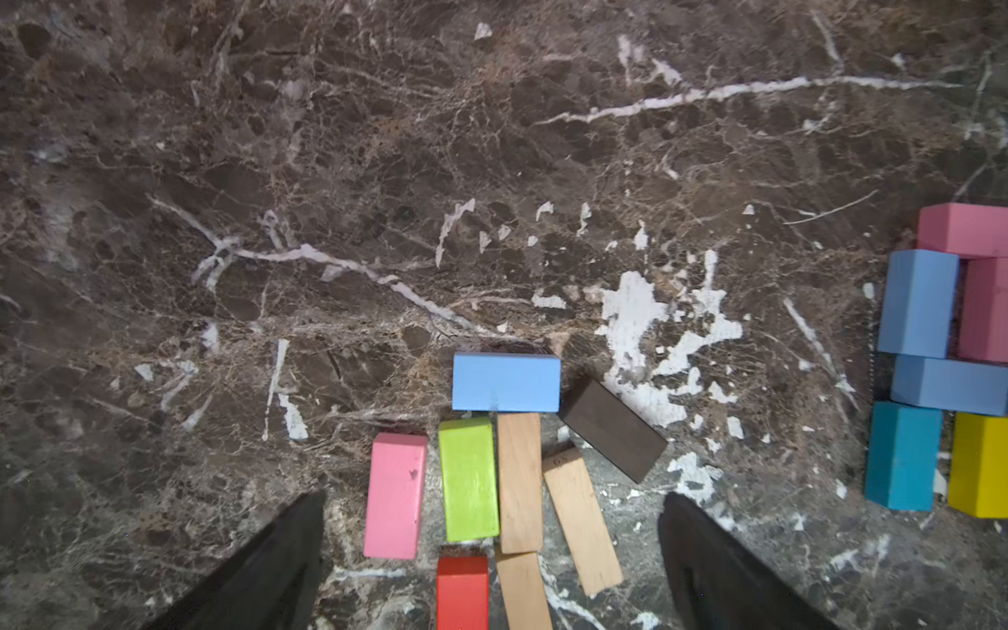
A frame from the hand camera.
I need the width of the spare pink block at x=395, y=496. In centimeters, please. 2.9
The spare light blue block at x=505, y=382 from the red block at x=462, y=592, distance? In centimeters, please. 11.4
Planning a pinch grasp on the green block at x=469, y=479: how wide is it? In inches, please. 1.2
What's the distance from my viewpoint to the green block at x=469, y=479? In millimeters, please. 197
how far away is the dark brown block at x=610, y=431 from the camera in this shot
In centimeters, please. 20.2
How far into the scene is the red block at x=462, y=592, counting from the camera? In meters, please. 0.199
